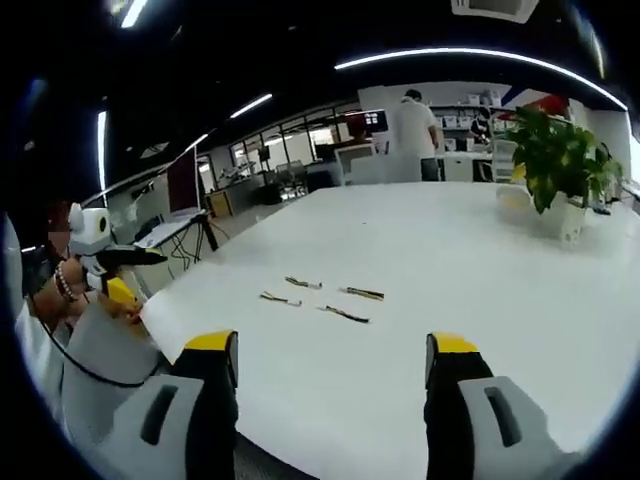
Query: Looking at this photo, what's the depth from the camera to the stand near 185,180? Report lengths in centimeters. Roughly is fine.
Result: The stand near 185,180 sits about 65 centimeters away.
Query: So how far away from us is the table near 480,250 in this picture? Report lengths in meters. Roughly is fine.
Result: 0.37 meters or so.
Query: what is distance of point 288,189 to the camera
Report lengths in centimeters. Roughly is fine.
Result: Roughly 538 centimeters.
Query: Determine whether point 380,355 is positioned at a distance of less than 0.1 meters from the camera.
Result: No
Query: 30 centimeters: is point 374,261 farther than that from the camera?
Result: Yes
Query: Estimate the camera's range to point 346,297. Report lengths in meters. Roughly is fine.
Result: Point 346,297 sits about 0.35 meters away.
